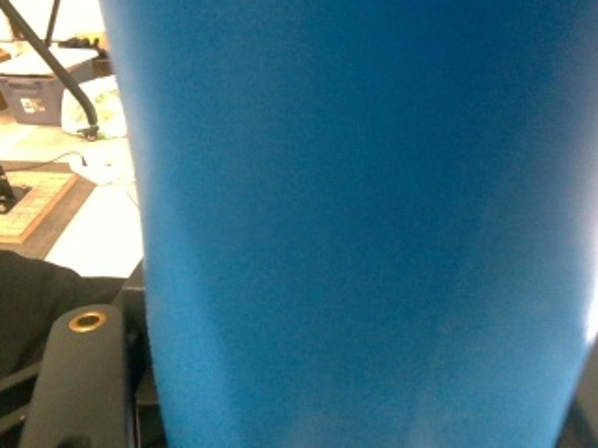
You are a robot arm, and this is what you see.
In this image, the depth of the spot at (86, 101) is roughly two hundred seventy-one centimetres.
The scene depth at the spot at (64, 23) is three hundred fifty-seven centimetres.
The spot at (314, 239) has a depth from the camera of five centimetres.
Checking the spot at (64, 133) against the spot at (273, 318), the farther from the camera turns out to be the spot at (64, 133).
The distance separating the spot at (64, 23) and the spot at (273, 318) is roughly four hundred fifty-four centimetres.
From the viewpoint of this photo, the spot at (101, 165) is two hundred twenty-seven centimetres away.
The spot at (281, 146) lies at roughly four centimetres from the camera.
